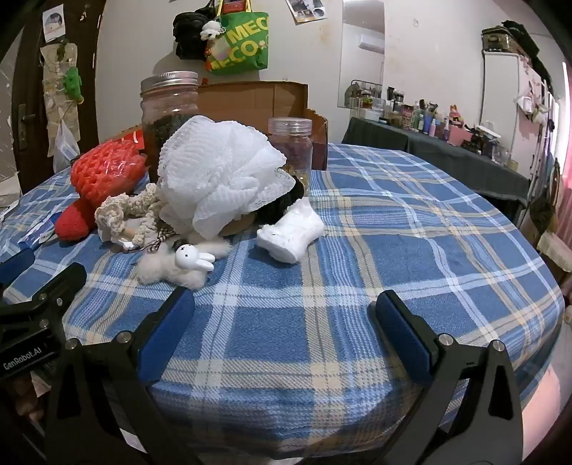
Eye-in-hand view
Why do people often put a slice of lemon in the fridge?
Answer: To absorb bad smells
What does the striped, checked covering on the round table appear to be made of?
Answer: Woven fabric
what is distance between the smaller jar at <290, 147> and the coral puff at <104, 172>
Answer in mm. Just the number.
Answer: 163
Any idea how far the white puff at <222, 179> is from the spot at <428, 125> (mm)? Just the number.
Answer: 1457
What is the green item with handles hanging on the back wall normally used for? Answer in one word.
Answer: Carrying
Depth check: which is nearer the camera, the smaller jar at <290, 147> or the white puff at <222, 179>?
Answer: white puff
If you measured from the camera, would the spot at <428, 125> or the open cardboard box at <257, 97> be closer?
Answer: open cardboard box
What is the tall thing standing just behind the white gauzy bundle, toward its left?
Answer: It is a clear jar with a metal lid.
